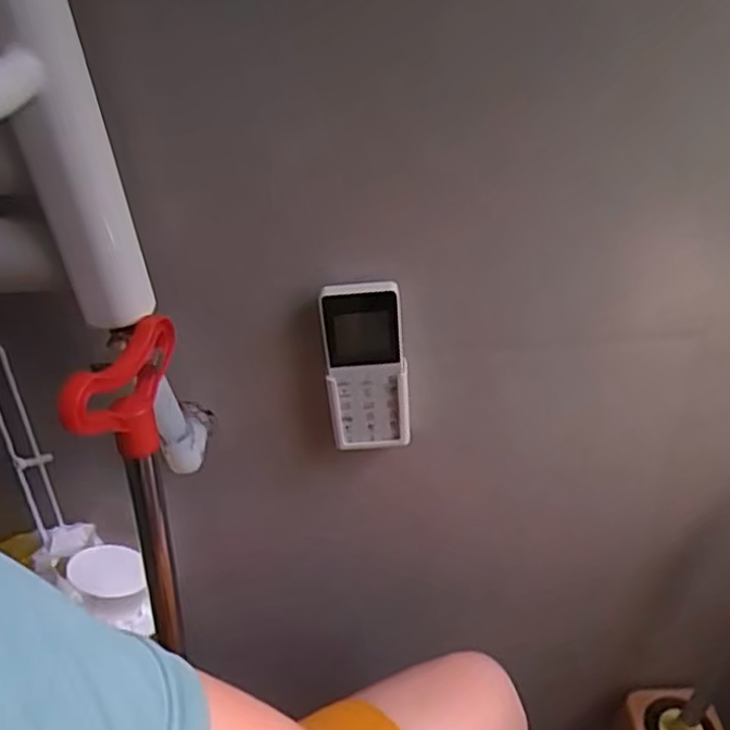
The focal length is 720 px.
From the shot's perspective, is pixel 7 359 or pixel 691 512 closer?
pixel 7 359

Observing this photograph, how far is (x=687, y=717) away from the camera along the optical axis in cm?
78.2

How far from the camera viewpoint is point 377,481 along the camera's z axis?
2.062 ft

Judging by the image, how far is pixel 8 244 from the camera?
419 millimetres

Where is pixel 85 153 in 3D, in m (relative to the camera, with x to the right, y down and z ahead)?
(-0.150, -0.114, 0.389)

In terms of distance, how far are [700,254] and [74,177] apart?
40.8 centimetres

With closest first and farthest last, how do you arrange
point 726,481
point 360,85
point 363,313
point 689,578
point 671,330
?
point 360,85 → point 363,313 → point 671,330 → point 726,481 → point 689,578

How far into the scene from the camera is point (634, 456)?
0.62 meters

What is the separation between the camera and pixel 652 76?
0.40 metres

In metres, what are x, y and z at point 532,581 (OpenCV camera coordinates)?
(0.162, 0.209, 0.697)

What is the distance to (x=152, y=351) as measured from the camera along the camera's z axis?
1.439 ft

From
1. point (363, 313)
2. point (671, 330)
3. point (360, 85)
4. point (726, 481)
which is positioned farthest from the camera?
point (726, 481)

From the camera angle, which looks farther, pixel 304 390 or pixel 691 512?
pixel 691 512

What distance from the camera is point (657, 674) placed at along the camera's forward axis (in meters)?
0.82

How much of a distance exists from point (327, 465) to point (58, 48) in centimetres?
37.5

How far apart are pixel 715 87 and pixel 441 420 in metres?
0.30

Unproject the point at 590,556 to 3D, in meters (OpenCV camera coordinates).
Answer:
(0.212, 0.180, 0.680)

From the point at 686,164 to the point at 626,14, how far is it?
0.420 feet

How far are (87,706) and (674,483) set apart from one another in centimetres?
53.1

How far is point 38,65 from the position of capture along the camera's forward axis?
348 mm

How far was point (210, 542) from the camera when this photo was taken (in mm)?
655

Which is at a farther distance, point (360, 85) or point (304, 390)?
point (304, 390)

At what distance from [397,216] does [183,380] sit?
0.661 ft
